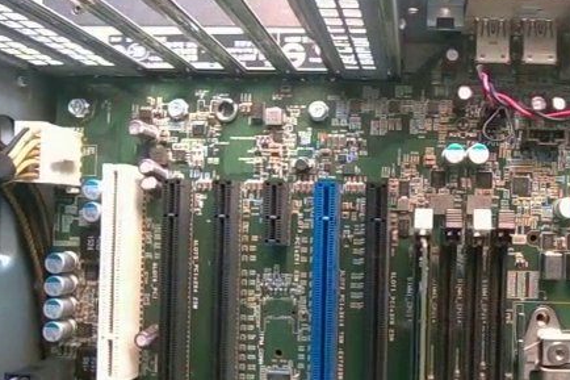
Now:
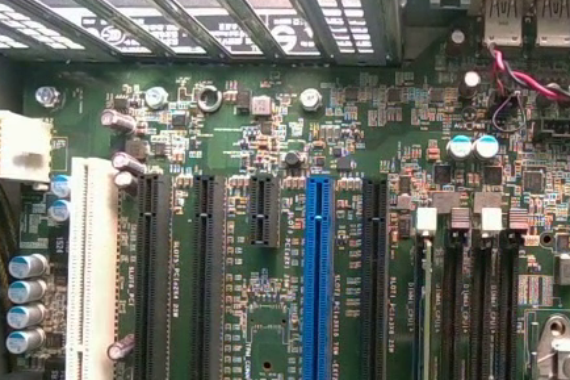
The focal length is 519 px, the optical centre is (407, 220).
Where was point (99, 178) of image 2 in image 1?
[127, 182]
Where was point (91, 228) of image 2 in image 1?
[120, 227]
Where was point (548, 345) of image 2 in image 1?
[534, 334]
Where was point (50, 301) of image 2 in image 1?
[81, 294]
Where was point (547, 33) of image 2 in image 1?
[532, 51]
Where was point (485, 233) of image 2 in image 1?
[476, 232]
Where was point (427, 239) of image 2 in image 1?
[424, 238]
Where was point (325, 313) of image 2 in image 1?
[331, 305]
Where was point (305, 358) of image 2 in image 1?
[313, 346]
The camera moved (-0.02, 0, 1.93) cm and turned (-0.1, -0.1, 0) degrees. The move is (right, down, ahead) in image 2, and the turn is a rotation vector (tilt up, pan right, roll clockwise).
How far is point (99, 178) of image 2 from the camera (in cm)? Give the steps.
Same point in image 1: (127, 182)
Lens distortion: small
Without the rotation = (127, 182) rotated by (0.1, 0.1, 0) degrees = (128, 181)
Parallax in x = 128 - 99 = 29 px
Pixels from centre = 128 - 407 = -279 px
Depth = (focal length * move right - pixels from centre * move ahead) / parallax = (519 * (-0.02) - (-279) * 1.93) / 29 = (-10.38 - (-538.47)) / 29 = 528.09 / 29 = 18.2 cm
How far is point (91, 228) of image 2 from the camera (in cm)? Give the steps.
Same point in image 1: (120, 227)
Lens distortion: small
Without the rotation = (120, 227) rotated by (0.1, 0.1, 0) degrees = (121, 226)
Parallax in x = 121 - 91 = 30 px
Pixels from centre = 121 - 407 = -286 px
Depth = (focal length * move right - pixels from centre * move ahead) / parallax = (519 * (-0.02) - (-286) * 1.93) / 30 = (-10.38 - (-551.98)) / 30 = 541.6 / 30 = 18.1 cm
